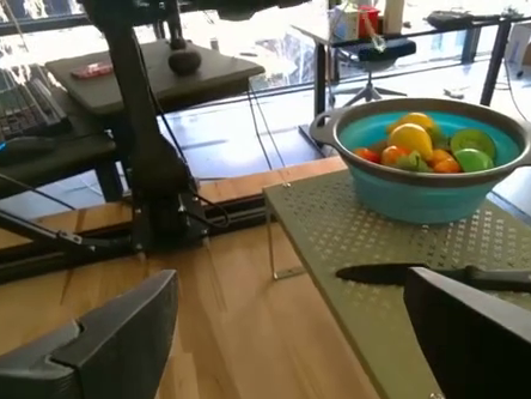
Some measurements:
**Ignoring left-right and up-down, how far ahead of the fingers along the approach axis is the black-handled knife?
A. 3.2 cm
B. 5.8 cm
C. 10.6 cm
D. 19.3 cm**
D

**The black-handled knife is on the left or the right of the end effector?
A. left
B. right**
B

